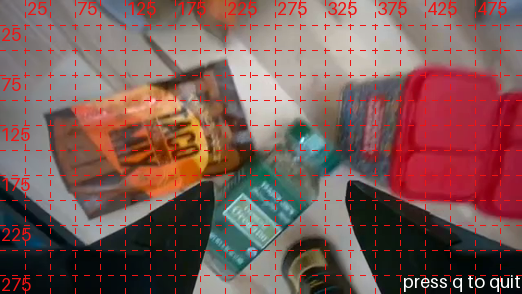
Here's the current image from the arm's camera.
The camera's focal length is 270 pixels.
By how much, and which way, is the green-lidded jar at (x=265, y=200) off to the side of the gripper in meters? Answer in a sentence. For the fingers to line up with the green-lidded jar at (x=265, y=200), the hand should shift 0.007 meters to the left.
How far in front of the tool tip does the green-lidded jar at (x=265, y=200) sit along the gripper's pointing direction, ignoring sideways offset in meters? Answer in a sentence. The axial distance from the jaws to the green-lidded jar at (x=265, y=200) is 0.043 meters.
